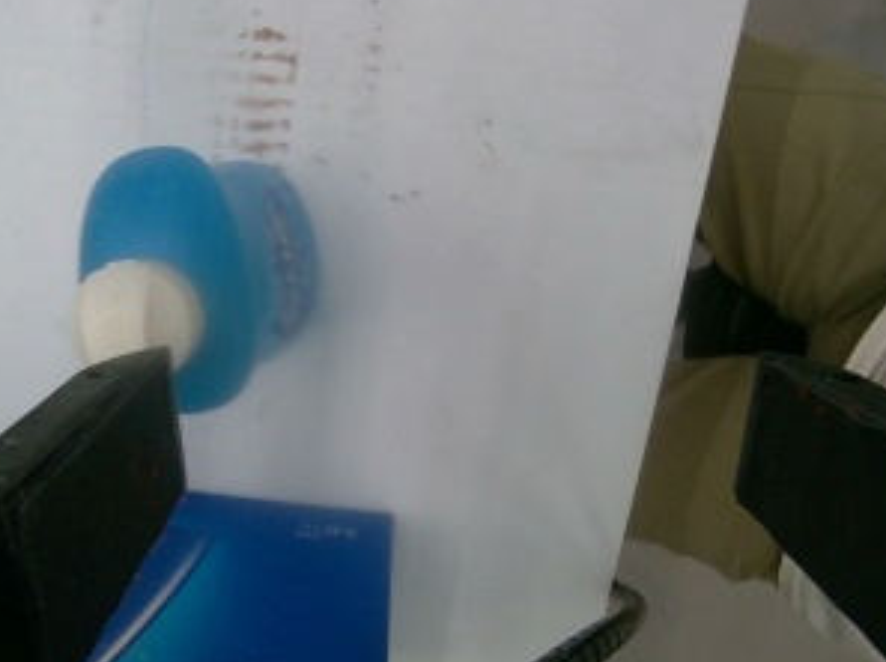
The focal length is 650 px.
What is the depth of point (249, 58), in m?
0.337
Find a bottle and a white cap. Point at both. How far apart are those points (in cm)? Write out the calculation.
Bottle: pixel (198, 266), depth ~ 18.7 cm
White cap: pixel (141, 311), depth ~ 16.4 cm
Difference in the image plane ~ 1.6 cm
Depth difference = 18.7 - 16.4 = 2.3 cm
Distance = sqrt(difference in the image plane**2 + depth difference**2) = sqrt(1.6**2 + 2.3**2) = 2.8 cm
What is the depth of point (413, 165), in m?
0.347
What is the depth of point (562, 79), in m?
0.339
